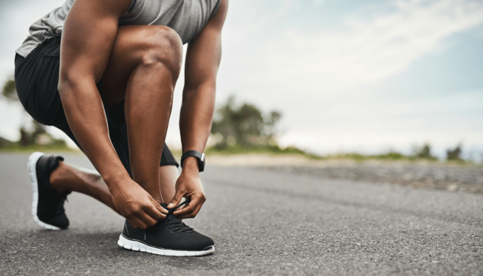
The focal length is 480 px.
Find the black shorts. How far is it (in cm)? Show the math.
Pixel: (50, 103)
Endpoints: (15, 62), (177, 165)
Size in the image = sqrt((177 - 15)^2 + (165 - 62)^2) = 192 px
Real size: about 60.2 cm
Distance from the camera = focal length * real size / size in the image = 480 * 60.2 / 192 = 150.5 cm
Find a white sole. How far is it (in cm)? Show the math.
Pixel: (159, 250)
Endpoints: (117, 243), (212, 252)
Size in the image = sqrt((212 - 117)^2 + (252 - 243)^2) = 95 px
Real size: about 26.9 cm
Distance from the camera = focal length * real size / size in the image = 480 * 26.9 / 95 = 135.9 cm
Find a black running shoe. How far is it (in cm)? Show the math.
Pixel: (166, 238)
Endpoints: (119, 236), (214, 242)
Size in the image = sqrt((214 - 119)^2 + (242 - 236)^2) = 95 px
Real size: about 25.9 cm
Distance from the camera = focal length * real size / size in the image = 480 * 25.9 / 95 = 130.9 cm
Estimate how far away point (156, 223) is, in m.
1.309
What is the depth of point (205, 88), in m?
1.573
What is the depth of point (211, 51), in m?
1.631
